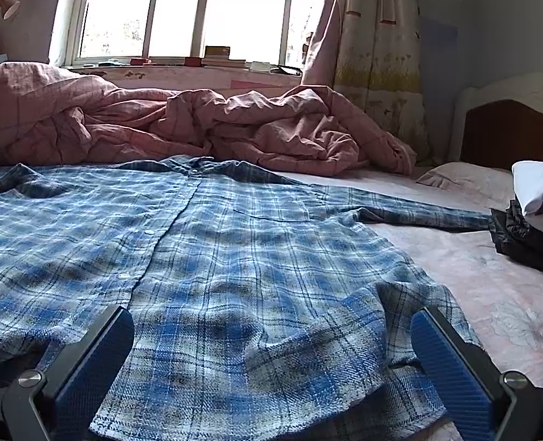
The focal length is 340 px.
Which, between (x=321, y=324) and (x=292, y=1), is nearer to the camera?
(x=321, y=324)

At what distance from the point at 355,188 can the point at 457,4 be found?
4.923ft

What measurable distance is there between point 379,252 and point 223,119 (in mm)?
703

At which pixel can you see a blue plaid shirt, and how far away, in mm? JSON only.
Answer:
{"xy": [186, 257], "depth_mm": 317}

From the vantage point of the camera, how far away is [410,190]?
0.873 metres

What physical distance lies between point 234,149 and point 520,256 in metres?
0.775

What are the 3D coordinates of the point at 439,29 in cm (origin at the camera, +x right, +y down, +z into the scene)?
(90.3, -102.4, 141.2)

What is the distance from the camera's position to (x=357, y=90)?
1402 mm

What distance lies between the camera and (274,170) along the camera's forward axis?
3.036 feet

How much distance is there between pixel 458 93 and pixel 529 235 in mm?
1482

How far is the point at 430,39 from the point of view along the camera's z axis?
4.705 feet

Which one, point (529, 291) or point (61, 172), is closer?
point (529, 291)

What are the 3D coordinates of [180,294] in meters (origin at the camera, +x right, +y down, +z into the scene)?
(-0.072, 0.059, 0.253)

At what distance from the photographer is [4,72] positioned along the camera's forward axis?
0.555m

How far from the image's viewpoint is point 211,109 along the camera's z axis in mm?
918

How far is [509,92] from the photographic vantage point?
1.131 meters

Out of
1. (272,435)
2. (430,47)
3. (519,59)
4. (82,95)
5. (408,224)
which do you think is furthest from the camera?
(430,47)

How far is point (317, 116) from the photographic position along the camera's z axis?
109.0 cm
